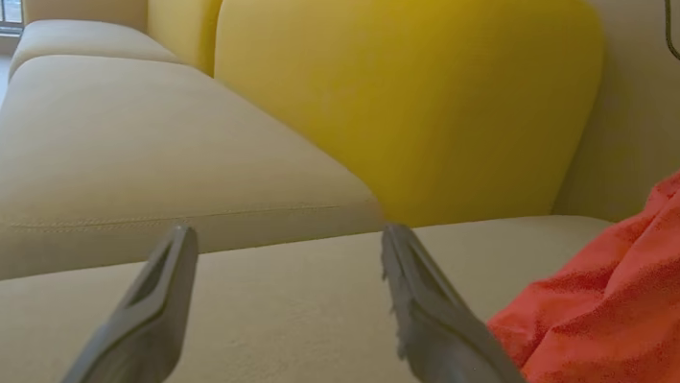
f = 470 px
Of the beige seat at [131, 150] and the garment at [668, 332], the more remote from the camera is the beige seat.
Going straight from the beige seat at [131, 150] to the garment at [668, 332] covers 0.638 m.
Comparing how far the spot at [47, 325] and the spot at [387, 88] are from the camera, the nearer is the spot at [47, 325].
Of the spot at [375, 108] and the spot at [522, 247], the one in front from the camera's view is the spot at [522, 247].
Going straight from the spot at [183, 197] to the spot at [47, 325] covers 0.306 m.
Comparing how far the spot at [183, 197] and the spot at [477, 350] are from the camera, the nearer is the spot at [477, 350].
